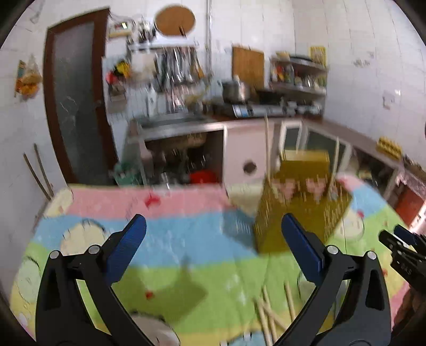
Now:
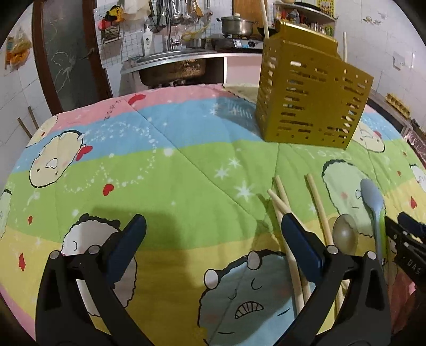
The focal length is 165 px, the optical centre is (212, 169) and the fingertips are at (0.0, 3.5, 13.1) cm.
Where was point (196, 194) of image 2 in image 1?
[212, 301]
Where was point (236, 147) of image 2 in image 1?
[237, 267]
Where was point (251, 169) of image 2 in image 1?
[247, 283]
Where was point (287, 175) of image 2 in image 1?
[271, 285]
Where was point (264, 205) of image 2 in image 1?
[254, 305]
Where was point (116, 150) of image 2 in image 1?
[148, 264]
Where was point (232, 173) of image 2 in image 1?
[235, 286]
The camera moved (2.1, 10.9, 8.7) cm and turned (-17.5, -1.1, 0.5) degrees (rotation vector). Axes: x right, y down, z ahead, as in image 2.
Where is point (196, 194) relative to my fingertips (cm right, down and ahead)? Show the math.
In image 1: (212, 301)
Lens distortion: too large to triangulate
Depth by eye ≈ 14.9 cm
Right of the camera = (x - centre x) * depth / focal length = (196 - 212) * 14.9 / 165 = -1.4 cm
Down from the camera = (y - centre y) * depth / focal length = (194 - 169) * 14.9 / 165 = 2.3 cm
Offset = (right, down, depth) - fingertips = (-1.4, 2.3, 14.9) - (0.0, 3.5, 13.1) = (-1.4, -1.2, 1.8) cm
Between the fingers? no
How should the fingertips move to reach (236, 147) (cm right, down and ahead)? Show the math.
In image 1: (237, 267)
Lens distortion: too large to triangulate
Depth by eye ≈ 19.1 cm
Right of the camera = (x - centre x) * depth / focal length = (236 - 212) * 19.1 / 165 = 2.8 cm
Down from the camera = (y - centre y) * depth / focal length = (147 - 169) * 19.1 / 165 = -2.5 cm
Offset = (right, down, depth) - fingertips = (2.8, -2.5, 19.1) - (0.0, 3.5, 13.1) = (2.8, -6.0, 6.0) cm
Between the fingers? no
